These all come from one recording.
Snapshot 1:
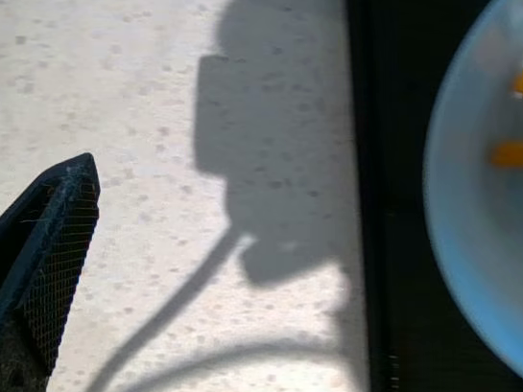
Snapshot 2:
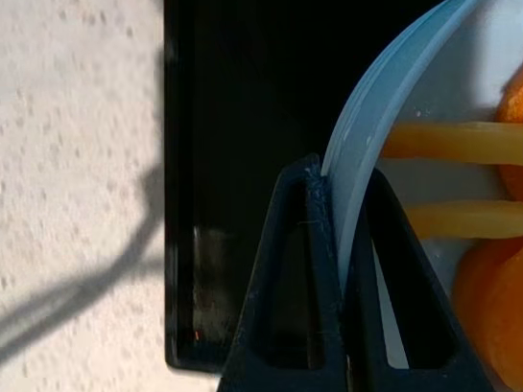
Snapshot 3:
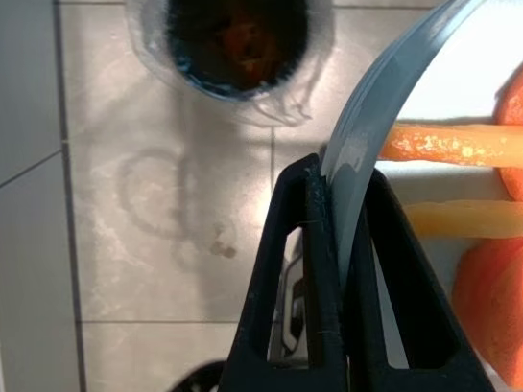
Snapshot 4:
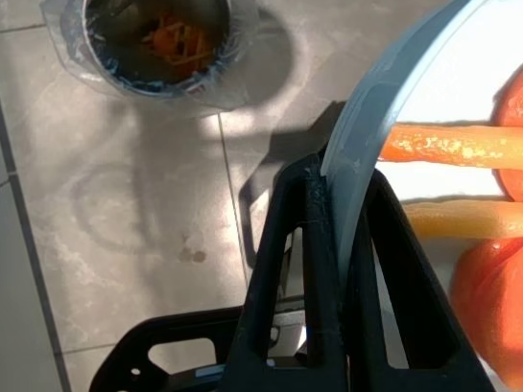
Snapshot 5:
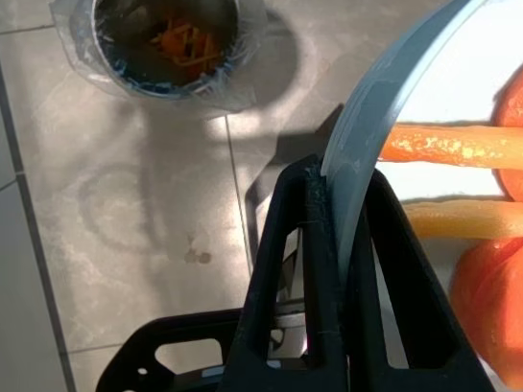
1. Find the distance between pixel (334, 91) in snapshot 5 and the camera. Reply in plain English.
It's roughly 1.123 m from the lens.
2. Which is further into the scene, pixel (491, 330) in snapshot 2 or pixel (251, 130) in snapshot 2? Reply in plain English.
The farther one is pixel (251, 130) in snapshot 2.
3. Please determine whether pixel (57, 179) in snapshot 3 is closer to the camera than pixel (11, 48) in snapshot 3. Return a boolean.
False
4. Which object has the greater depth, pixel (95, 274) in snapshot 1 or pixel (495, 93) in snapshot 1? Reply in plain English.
The more distant is pixel (95, 274) in snapshot 1.
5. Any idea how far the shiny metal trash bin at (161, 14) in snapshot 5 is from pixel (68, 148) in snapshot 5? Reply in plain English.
Straight line: 0.306 m.
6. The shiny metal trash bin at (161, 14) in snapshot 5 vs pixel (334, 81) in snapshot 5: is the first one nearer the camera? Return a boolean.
True
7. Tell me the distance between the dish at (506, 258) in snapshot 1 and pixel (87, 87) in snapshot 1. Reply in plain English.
0.156 m
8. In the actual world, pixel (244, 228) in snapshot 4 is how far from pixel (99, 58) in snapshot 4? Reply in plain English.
About 0.466 m apart.
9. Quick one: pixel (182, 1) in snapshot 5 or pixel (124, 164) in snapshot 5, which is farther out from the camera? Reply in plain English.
Pixel (124, 164) in snapshot 5 sits farther back.
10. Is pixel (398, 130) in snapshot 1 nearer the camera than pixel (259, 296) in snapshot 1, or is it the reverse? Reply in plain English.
pixel (398, 130) in snapshot 1
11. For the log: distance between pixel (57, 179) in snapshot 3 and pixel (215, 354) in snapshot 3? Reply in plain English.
It comes to 0.477 m.
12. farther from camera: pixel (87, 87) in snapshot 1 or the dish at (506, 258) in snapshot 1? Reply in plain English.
Pixel (87, 87) in snapshot 1 is deeper.
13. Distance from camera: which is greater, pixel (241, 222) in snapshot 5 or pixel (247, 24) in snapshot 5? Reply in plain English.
It would be pixel (241, 222) in snapshot 5.
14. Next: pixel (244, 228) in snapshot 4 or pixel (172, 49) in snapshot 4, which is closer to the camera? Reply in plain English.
It looks like pixel (172, 49) in snapshot 4 is nearer.
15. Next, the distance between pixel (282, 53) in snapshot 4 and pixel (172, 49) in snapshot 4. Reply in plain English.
They're about 0.200 m apart.
